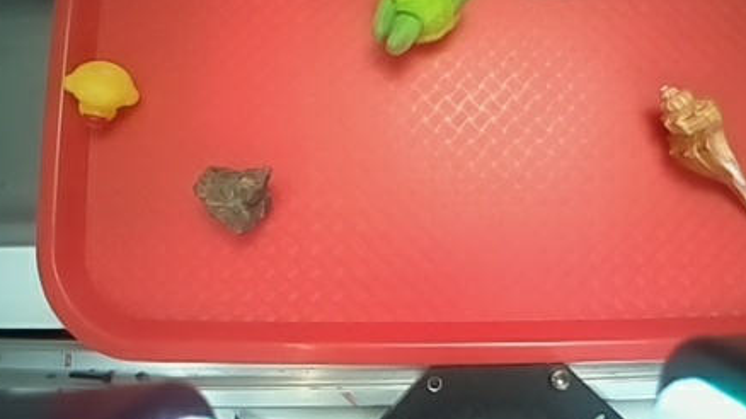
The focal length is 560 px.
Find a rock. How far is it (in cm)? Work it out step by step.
Position in the image: (235, 198)
Endpoints: (200, 200), (269, 200)
Size in the image = 269 − 200 = 69 px
Actual size ≈ 3.2 cm
Depth = focal length × actual size ÷ size in the image = 560 × 3.2 ÷ 69 = 26.0 cm
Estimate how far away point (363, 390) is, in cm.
27.5
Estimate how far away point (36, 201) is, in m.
0.287
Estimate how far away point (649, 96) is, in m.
0.294
